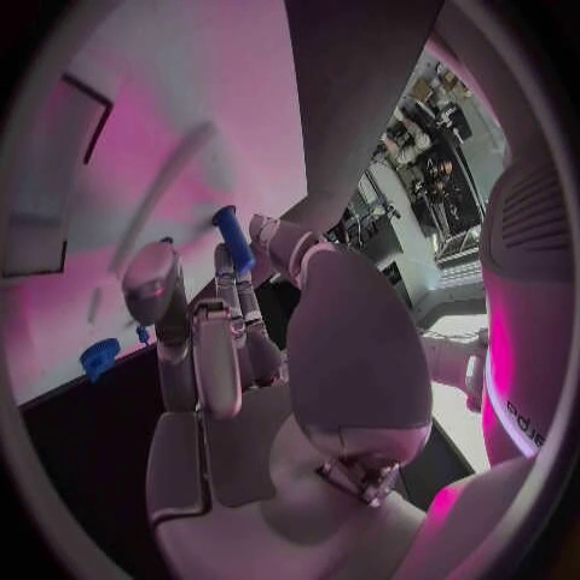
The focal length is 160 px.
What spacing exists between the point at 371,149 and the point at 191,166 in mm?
256

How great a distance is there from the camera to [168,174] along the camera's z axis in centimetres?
6.4

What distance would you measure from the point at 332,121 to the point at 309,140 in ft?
0.087

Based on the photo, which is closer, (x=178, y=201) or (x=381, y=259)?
(x=178, y=201)

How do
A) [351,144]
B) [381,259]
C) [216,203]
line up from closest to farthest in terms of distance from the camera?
[216,203] < [351,144] < [381,259]

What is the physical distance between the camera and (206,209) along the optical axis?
4.17 inches

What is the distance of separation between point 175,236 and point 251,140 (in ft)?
0.249

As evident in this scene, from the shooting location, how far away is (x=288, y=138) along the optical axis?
0.342ft

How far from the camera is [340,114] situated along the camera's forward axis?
0.108 meters

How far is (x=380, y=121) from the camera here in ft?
0.464

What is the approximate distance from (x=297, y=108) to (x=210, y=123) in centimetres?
5.9

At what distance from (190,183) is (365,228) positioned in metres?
1.565

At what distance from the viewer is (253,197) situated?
0.139 meters

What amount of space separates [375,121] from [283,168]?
0.131 m

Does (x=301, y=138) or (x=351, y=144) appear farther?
(x=351, y=144)

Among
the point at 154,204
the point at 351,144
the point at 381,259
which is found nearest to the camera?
the point at 154,204

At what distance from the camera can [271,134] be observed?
0.092m

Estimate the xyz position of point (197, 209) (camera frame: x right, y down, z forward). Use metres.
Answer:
(-0.062, -0.044, 0.099)

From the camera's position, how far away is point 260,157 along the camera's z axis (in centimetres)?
10.4

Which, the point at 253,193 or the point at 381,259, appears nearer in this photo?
the point at 253,193

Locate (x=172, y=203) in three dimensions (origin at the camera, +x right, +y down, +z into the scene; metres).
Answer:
(-0.068, -0.041, 0.079)

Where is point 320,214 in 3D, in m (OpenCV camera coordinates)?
(0.079, -0.136, 0.355)

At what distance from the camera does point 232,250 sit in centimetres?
11.7
